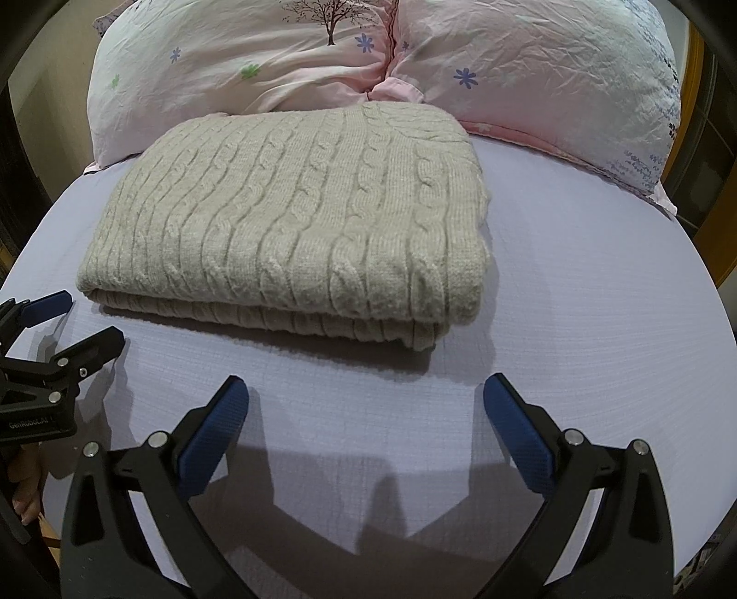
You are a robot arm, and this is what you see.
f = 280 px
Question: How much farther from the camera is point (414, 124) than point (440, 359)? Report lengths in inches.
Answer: 0.9 inches behind.

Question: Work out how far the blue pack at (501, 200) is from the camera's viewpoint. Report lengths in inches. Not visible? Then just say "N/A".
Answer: N/A

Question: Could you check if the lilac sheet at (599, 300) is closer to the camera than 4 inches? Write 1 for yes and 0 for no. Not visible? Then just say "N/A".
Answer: 0

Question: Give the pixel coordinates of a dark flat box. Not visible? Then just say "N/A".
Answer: N/A

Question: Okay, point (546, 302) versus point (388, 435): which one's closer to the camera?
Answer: I'd say point (388, 435).

